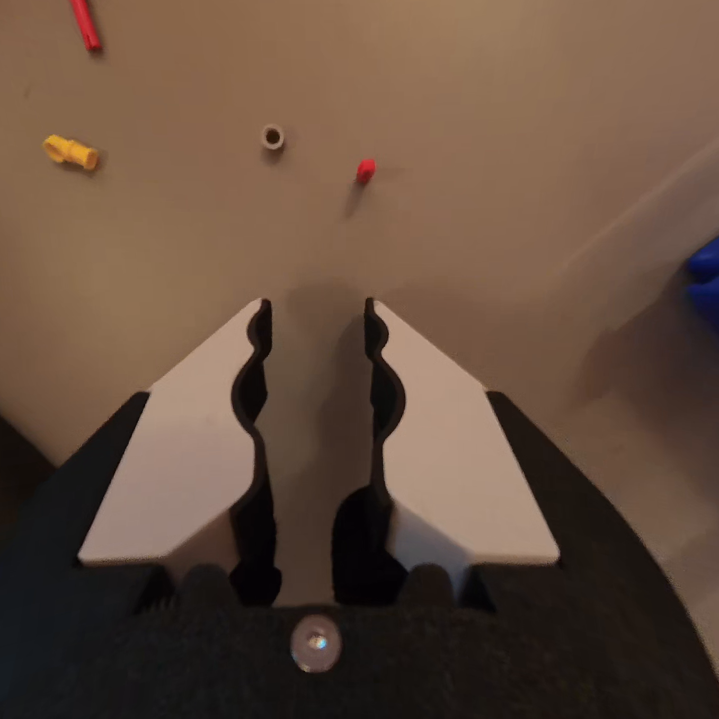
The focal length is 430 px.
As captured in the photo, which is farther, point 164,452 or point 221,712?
point 164,452

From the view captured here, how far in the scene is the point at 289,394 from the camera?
17.2 cm

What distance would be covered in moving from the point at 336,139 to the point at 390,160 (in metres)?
0.021

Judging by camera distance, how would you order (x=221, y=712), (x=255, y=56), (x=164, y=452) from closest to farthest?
(x=221, y=712) → (x=164, y=452) → (x=255, y=56)

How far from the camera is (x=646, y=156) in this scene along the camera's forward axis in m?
0.158

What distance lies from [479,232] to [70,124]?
15.1 centimetres

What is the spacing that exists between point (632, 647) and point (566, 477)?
0.027 m

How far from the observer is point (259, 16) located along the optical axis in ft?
0.450

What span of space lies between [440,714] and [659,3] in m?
0.203

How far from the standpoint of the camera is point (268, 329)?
0.129m

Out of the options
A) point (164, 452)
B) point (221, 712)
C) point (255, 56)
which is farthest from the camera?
point (255, 56)

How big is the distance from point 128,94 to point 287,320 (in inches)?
3.78

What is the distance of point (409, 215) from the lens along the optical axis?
157mm

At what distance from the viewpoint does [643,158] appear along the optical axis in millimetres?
158

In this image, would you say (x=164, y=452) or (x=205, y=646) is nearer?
(x=205, y=646)

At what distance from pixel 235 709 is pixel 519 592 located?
1.52 inches

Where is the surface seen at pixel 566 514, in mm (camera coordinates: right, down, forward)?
(32, 25, 72)

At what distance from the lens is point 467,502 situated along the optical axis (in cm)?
7.3

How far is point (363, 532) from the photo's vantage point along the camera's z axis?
19.0 cm

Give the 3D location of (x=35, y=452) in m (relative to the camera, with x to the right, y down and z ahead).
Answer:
(-0.134, 0.038, 0.165)

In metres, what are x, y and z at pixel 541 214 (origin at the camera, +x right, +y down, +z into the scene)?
(0.065, -0.053, 0.161)

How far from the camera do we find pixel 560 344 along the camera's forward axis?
0.174 meters

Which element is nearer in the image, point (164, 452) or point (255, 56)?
point (164, 452)
